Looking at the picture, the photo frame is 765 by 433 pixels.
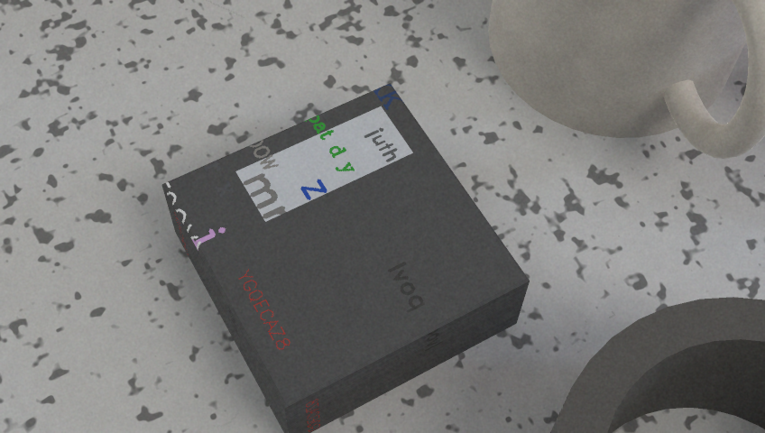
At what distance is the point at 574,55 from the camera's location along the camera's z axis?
0.331m

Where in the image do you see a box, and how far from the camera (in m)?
(344,258), 0.300 m

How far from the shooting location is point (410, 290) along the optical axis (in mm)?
296

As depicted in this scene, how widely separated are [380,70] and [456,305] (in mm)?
108

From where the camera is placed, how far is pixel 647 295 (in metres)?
0.330

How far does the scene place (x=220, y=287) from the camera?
0.969ft

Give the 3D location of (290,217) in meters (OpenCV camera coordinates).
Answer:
(-0.026, 0.000, 0.306)

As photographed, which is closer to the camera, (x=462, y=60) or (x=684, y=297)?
(x=684, y=297)

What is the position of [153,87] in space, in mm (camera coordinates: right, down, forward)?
(-76, -43, 364)

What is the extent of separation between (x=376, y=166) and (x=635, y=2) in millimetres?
86

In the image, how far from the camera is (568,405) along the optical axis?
0.856 ft

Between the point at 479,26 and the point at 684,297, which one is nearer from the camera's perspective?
the point at 684,297

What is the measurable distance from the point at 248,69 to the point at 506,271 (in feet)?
0.406

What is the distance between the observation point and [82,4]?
0.381 meters

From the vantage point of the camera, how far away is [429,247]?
303mm

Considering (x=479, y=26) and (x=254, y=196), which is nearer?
(x=254, y=196)

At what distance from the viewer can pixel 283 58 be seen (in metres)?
0.372

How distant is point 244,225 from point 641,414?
12.4cm
